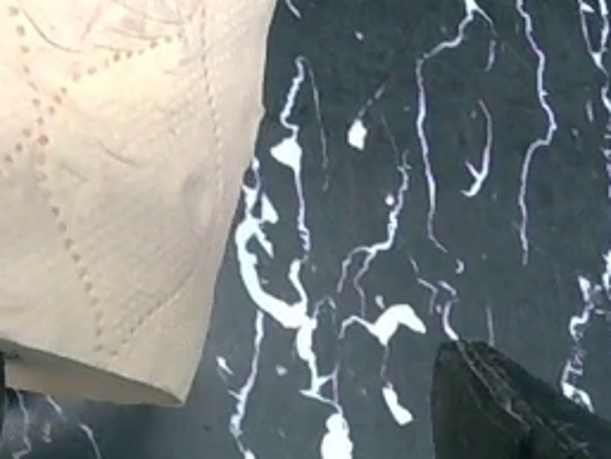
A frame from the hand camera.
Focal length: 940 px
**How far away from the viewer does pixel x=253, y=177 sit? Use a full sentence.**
The estimated depth of pixel x=253, y=177 from the camera is 0.219 m.

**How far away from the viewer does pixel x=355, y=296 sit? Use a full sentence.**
The estimated depth of pixel x=355, y=296 from the camera is 0.230 m.

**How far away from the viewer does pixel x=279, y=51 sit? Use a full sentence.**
The estimated depth of pixel x=279, y=51 from the camera is 0.228 m.

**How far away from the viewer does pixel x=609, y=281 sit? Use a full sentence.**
The estimated depth of pixel x=609, y=281 from the camera is 0.274 m.

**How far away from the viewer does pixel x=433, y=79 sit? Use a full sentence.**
The estimated depth of pixel x=433, y=79 from the camera is 0.251 m.

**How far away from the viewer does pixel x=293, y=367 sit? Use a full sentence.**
The estimated depth of pixel x=293, y=367 from the camera is 0.219 m.

